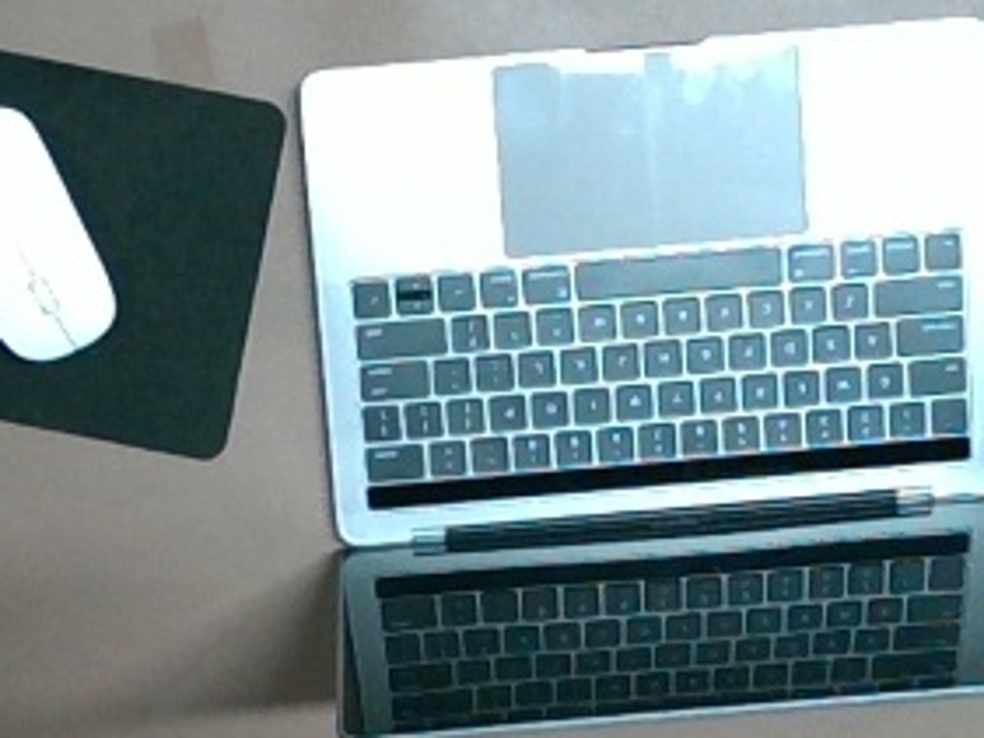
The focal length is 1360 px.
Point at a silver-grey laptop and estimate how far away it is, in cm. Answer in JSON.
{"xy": [649, 288], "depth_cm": 59.7}
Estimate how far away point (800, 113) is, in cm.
59.0
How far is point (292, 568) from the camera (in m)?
0.62
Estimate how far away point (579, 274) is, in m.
0.60
